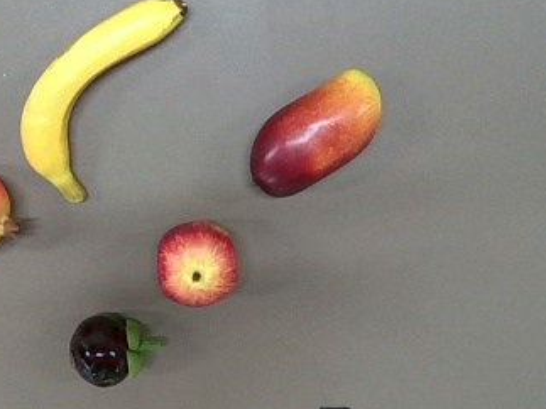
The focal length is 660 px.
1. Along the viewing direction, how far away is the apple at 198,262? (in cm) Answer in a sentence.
The distance between the lens and the apple at 198,262 is 51.9 cm.
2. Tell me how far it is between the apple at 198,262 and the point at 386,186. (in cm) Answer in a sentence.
The direct distance between the apple at 198,262 and the point at 386,186 works out to 17.8 cm.
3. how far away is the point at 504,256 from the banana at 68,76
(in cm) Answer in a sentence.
The straight-line distance between the banana at 68,76 and the point at 504,256 is 40.2 cm.
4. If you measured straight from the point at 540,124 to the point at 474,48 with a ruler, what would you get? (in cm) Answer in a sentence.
The segment joining the point at 540,124 and the point at 474,48 has a length of 8.6 cm.
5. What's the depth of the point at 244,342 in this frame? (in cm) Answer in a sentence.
The depth of the point at 244,342 is 60.3 cm.
